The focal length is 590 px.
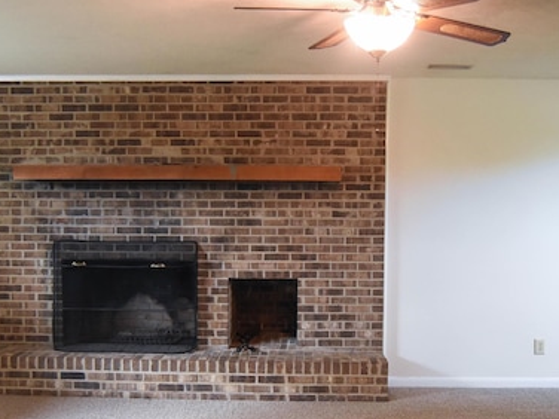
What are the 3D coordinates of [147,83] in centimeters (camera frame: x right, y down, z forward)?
(-97, -92, 442)

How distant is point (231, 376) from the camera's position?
405cm

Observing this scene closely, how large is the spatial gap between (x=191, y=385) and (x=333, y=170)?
5.94 feet

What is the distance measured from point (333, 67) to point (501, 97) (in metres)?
1.33

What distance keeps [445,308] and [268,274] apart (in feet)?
4.46

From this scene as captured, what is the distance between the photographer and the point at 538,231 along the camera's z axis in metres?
4.44

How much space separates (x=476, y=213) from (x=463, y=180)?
0.87 ft

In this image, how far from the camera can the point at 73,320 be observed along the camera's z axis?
439 centimetres

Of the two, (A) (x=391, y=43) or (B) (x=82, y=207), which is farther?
(B) (x=82, y=207)

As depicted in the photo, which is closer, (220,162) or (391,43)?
(391,43)

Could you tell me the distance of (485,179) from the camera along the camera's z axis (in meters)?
4.44

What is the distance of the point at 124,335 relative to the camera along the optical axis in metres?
4.41

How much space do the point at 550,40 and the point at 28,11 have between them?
8.99 feet

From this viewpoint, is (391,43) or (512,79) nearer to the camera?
(391,43)

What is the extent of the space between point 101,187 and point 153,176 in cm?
51

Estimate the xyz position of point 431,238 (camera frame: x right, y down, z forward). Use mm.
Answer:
(1142, 220, 4439)

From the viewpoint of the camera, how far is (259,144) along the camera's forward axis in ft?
14.5

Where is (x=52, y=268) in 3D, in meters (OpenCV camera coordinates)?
(-1.71, 0.44, 4.45)

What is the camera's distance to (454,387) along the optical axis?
14.4 feet

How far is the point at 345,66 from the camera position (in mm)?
4091

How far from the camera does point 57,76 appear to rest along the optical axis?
442cm
